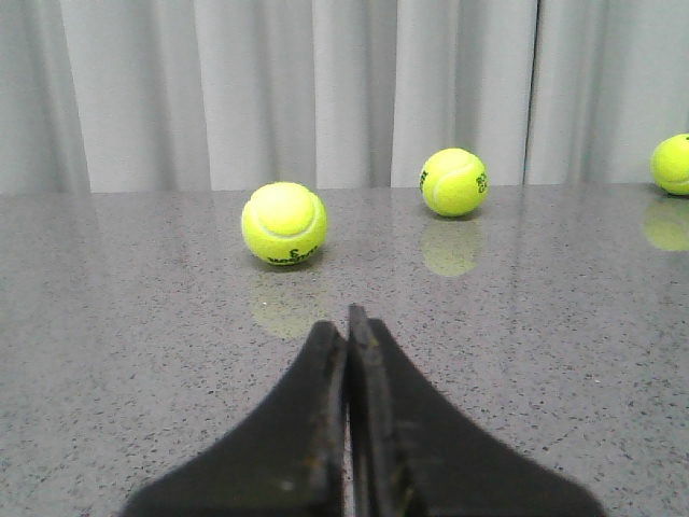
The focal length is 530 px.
Between point (628,159) and point (176,360), the lens is nearest to point (176,360).
Between point (500,204) and point (608,322), the lens is nearest to point (608,322).
The picture puts point (88,430) at a depth of 26.3 cm.
Measured from the camera, point (40,162) sits behind point (36,296) by 28.0 cm.
The vector from point (500,204) to point (608,322) has a length of 27.1 cm.
